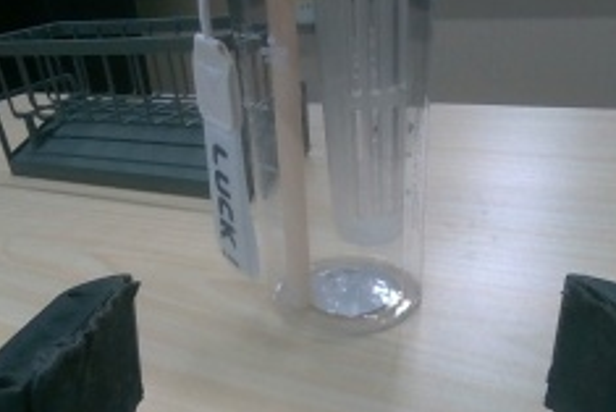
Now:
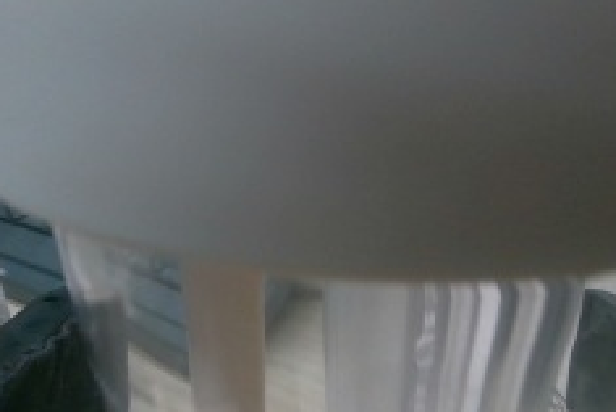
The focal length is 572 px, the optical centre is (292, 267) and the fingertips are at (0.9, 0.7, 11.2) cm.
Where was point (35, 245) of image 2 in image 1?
[102, 148]
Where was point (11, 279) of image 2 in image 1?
[91, 167]
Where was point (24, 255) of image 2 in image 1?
[95, 154]
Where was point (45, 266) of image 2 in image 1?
[113, 157]
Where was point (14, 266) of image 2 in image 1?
[89, 161]
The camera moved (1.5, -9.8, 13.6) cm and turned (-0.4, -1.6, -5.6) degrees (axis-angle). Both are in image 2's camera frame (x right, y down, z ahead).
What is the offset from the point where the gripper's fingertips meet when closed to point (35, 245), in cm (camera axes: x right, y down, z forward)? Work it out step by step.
Same point in image 1: (102, 148)
Lens distortion: small
With the camera's turn undone = (102, 148) rotated by (0.4, 1.6, 5.6) degrees = (132, 128)
Shift in y = 128 - 245 = -117 px
Pixels from centre = 128 - 267 = -139 px
Depth = (focal length × move down - pixels from centre × move ahead) / shift = (572 × (-9.8) - (-139) × 13.6) / (-117) = (-5605.6 - (-1890.4)) / (-117) = -3715.2 / (-117) = 31.8 cm
Right of the camera = (x - centre x) × depth / focal length = (35 - 292) × 31.8 / 572 = -14.3 cm
Down from the camera = (y - centre y) × depth / focal length = (245 - 267) × 31.8 / 572 = -1.2 cm
From the fingertips = (right, down, depth) - fingertips = (-14.3, -1.2, 31.8) - (0.9, 0.7, 11.2) = (-15.2, -1.9, 20.6) cm
Between the fingers? no
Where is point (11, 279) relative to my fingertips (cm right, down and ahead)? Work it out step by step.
Same point in image 1: (91, 167)
Lens distortion: small
With the camera's turn undone = (91, 167) rotated by (0.4, 1.6, 5.6) degrees = (119, 146)
Shift in y = 146 - 279 = -133 px
Pixels from centre = 146 - 267 = -121 px
Depth = (focal length × move down - pixels from centre × move ahead) / shift = (572 × (-9.8) - (-121) × 13.6) / (-133) = (-5605.6 - (-1645.6)) / (-133) = -3960 / (-133) = 29.8 cm
Right of the camera = (x - centre x) × depth / focal length = (11 - 292) × 29.8 / 572 = -14.6 cm
Down from the camera = (y - centre y) × depth / focal length = (279 - 267) × 29.8 / 572 = 0.6 cm
From the fingertips = (right, down, depth) - fingertips = (-14.6, 0.6, 29.8) - (0.9, 0.7, 11.2) = (-15.5, -0.1, 18.6) cm
Between the fingers? no
